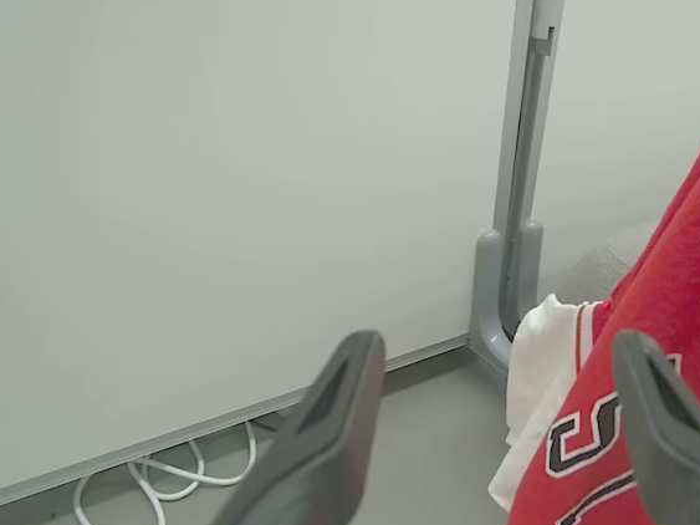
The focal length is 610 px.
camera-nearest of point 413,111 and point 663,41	point 413,111
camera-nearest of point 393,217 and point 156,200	point 156,200
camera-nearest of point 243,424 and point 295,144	point 295,144
